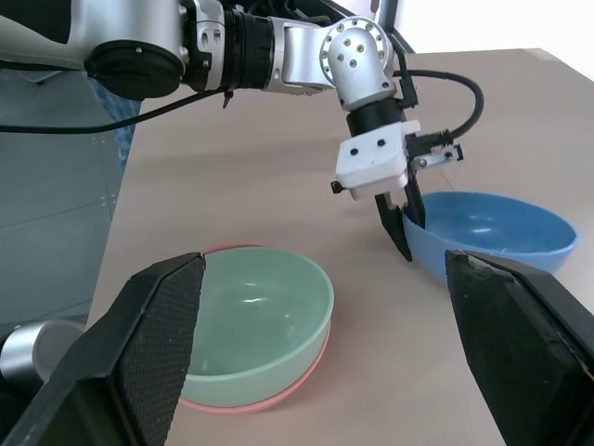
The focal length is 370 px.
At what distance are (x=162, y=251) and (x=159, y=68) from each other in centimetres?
17.8

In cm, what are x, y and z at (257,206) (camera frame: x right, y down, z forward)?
(-3.8, -1.9, 40.9)

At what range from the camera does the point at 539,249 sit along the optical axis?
327mm

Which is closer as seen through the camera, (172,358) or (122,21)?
(172,358)

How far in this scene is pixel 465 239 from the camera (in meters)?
0.35

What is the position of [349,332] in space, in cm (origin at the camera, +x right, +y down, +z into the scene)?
(4.9, 9.1, 30.7)

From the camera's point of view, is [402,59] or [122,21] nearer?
[122,21]

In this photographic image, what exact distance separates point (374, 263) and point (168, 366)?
30.3 cm

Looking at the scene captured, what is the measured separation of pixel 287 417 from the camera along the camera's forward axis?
0.849 ft

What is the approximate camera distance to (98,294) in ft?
1.08

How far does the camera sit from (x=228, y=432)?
0.25 m

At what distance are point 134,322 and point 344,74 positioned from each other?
27.5 cm

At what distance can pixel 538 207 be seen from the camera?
0.34 meters

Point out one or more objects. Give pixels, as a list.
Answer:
- pink bowl [277, 401]

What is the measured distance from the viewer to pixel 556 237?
1.047 feet

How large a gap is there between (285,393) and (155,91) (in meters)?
0.24

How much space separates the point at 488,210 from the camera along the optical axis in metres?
0.35

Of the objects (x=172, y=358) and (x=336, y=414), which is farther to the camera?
(x=336, y=414)
